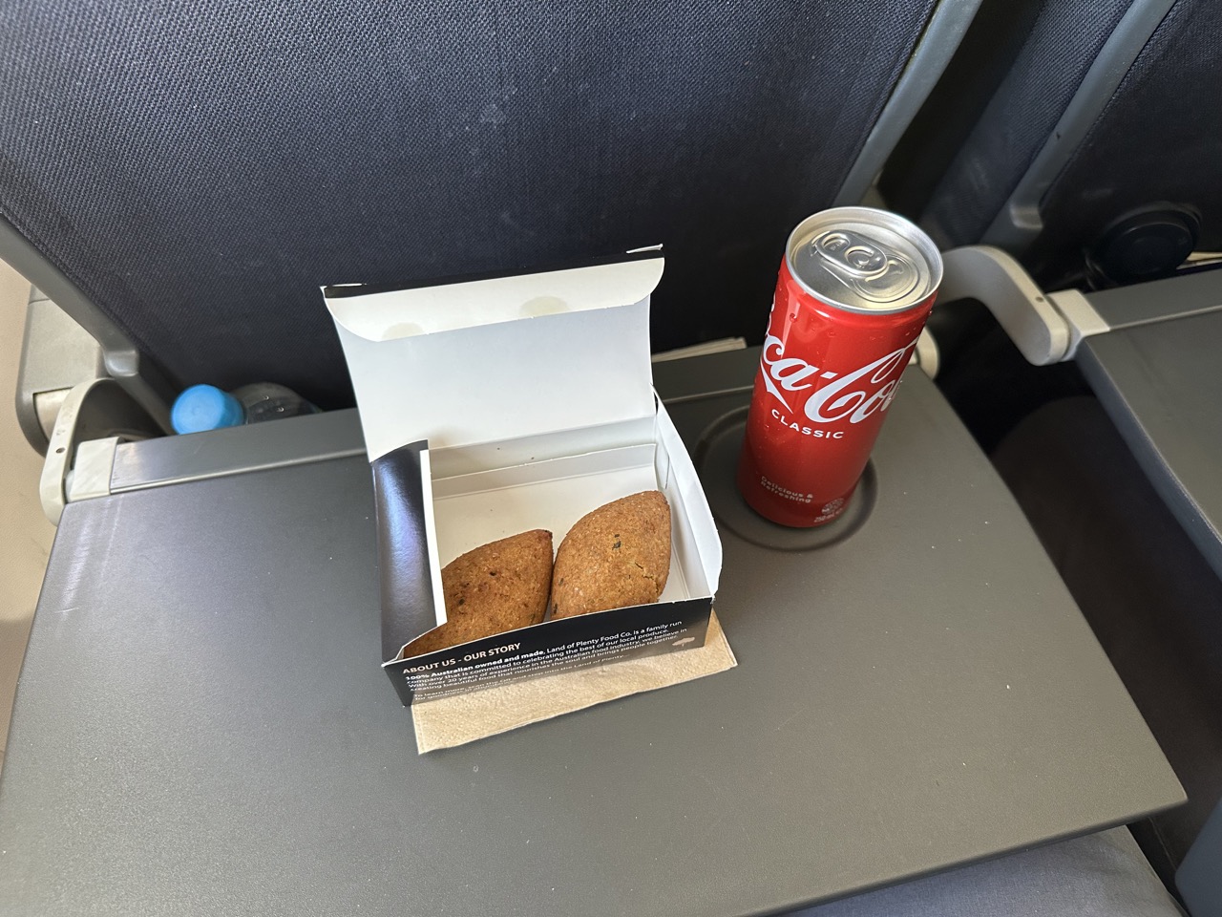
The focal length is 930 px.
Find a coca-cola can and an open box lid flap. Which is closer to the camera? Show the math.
Coca-cola can: pixel (833, 358), depth ≈ 32.7 cm
Open box lid flap: pixel (500, 354), depth ≈ 36.6 cm
Depths: 32.7 < 36.6
Closer: coca-cola can
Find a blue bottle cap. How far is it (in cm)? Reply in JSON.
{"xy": [204, 410], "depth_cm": 45.5}
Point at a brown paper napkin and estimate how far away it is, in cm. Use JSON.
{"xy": [561, 693], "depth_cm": 36.5}
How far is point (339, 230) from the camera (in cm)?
41.8
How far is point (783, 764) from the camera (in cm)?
35.4
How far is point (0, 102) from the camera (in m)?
0.338
